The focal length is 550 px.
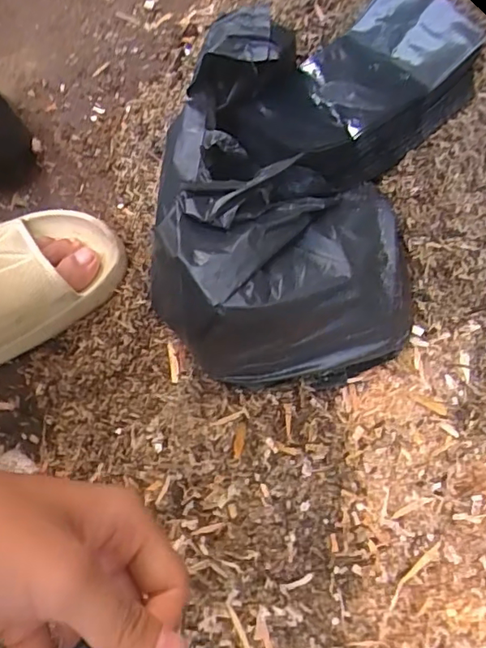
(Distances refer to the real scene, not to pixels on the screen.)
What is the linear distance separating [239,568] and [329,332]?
16.6 cm

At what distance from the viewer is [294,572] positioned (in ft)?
1.21

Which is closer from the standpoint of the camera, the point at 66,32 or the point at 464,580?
the point at 464,580

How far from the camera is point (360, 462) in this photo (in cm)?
38.6

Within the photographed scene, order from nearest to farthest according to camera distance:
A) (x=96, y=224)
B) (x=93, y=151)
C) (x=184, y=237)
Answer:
(x=184, y=237), (x=96, y=224), (x=93, y=151)

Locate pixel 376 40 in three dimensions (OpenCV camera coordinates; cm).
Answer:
(9.3, -19.6, 37.5)

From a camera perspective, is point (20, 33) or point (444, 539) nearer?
point (444, 539)

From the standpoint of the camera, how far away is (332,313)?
0.32 meters

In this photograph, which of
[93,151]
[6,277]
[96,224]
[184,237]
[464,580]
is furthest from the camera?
[93,151]

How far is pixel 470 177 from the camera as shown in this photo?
1.241 feet

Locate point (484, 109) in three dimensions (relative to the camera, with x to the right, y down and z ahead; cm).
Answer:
(16.8, -14.9, 37.9)

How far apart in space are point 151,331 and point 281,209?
16.2cm

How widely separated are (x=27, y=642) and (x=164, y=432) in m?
0.17

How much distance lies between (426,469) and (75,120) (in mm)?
441

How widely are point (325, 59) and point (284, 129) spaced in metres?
0.07

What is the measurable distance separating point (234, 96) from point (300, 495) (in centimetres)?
28.0

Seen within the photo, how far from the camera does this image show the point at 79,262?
45.5 centimetres

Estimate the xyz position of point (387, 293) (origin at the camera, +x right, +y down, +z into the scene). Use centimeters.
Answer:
(8.9, -1.9, 33.6)

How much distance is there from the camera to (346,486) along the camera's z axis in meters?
0.39

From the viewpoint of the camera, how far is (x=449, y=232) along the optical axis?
373 millimetres

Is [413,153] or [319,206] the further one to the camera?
[413,153]

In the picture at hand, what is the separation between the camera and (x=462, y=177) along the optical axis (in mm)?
378

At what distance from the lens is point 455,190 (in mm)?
379
